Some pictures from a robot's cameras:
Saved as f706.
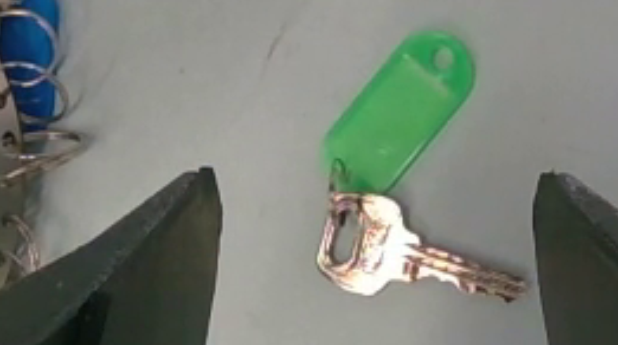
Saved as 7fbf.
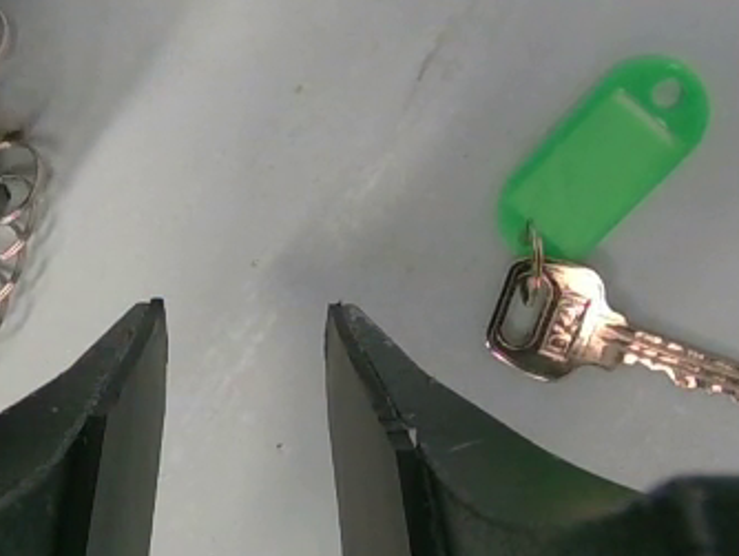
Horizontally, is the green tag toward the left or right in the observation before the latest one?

right

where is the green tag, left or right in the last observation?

right

